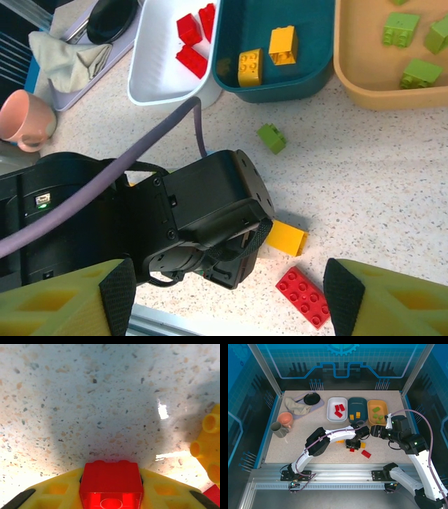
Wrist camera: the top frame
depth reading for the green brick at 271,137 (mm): 358
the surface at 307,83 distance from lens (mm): 328
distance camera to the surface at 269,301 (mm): 343
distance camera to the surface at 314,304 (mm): 303
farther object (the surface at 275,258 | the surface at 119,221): surface at 275,258
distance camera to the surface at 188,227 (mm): 171
